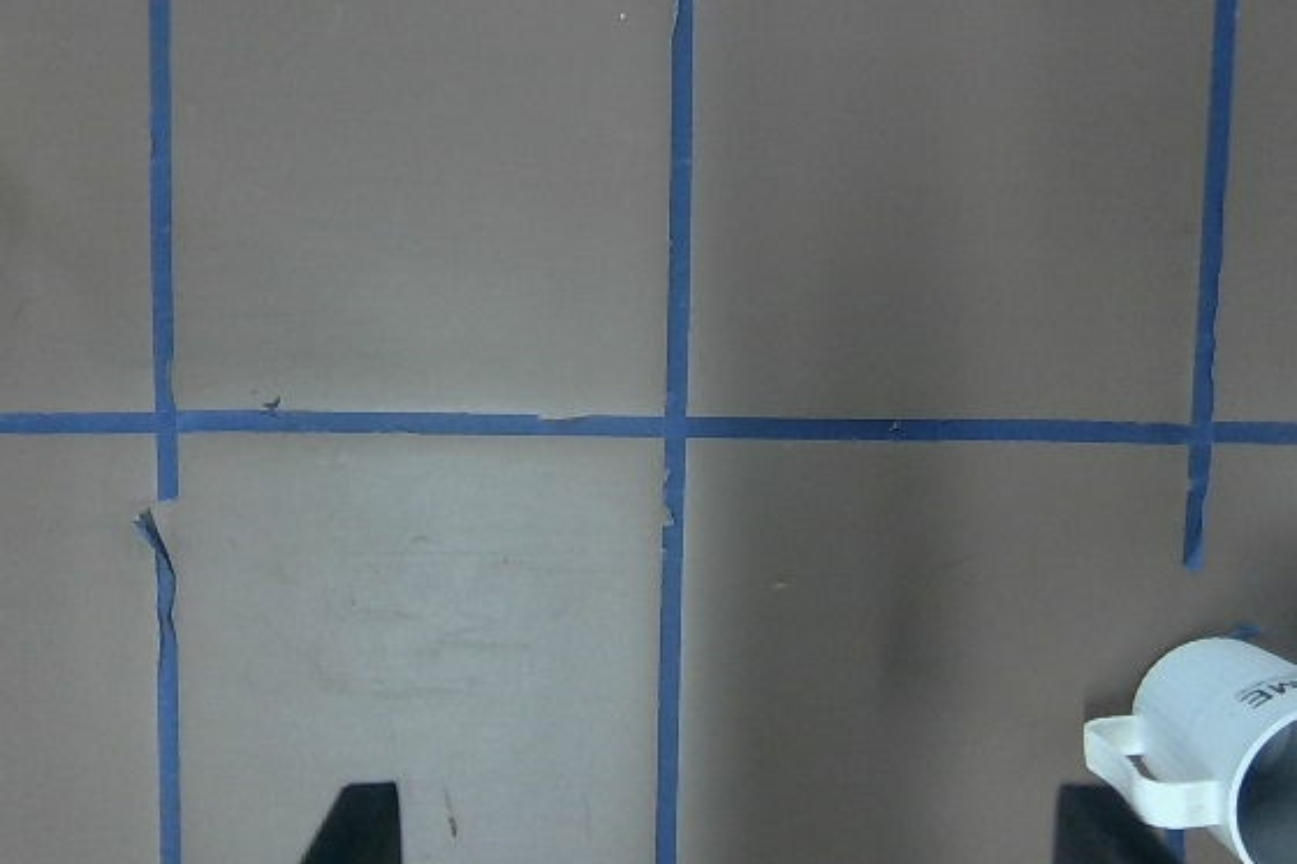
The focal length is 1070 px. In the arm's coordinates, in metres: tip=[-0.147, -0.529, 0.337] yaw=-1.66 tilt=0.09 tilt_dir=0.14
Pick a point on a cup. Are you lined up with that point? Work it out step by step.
Cup: pixel (1256, 747)
Spot straight below the gripper: (685, 532)
Offset right in the picture ≈ 0.211 m
Offset up in the picture ≈ -0.071 m
Picture right, in the arm's axes = (cos(yaw), sin(yaw)) = (cos(-1.66), sin(-1.66)) = (-0.089, -0.996)
Picture up, in the arm's axes = (-sin(yaw), cos(yaw)) = (0.996, -0.089)
Move = offset right × picture right + offset up × picture up = 0.211 × (-0.089, -0.996) + (-0.071) × (0.996, -0.089) = (-0.089, -0.204) m
New position = tip + move = (-0.147, -0.529) + (-0.089, -0.204) = (-0.236, -0.733) m
Distance to move = √((-0.089)² + (-0.204)²) = 0.223 m
Lined up (within 0.02 m)? 0.223 ≥ 0.02, so no
